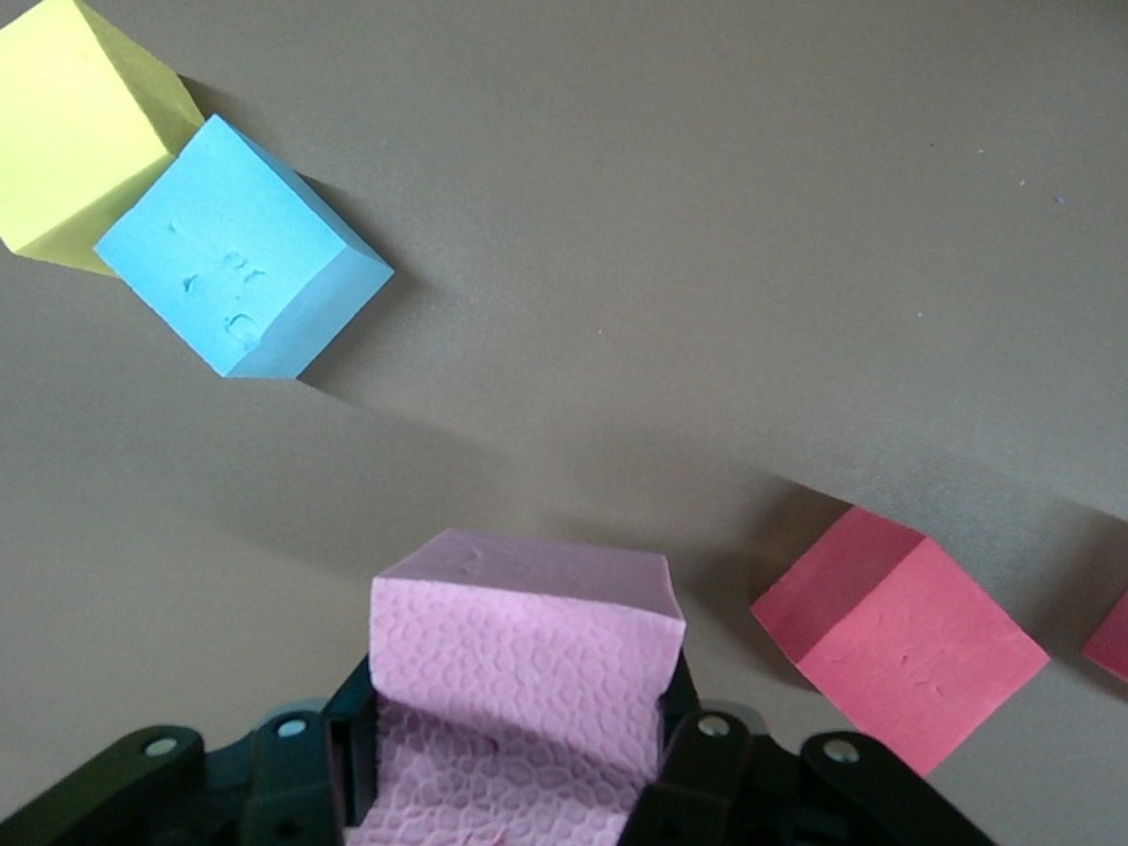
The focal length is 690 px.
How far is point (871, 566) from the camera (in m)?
0.234
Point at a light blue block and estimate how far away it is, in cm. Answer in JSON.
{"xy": [233, 251], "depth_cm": 22.0}
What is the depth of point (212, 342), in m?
0.224
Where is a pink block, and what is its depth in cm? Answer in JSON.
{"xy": [883, 621], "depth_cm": 22.3}
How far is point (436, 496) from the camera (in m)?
0.284
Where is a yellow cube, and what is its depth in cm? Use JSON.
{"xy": [99, 115], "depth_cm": 21.7}
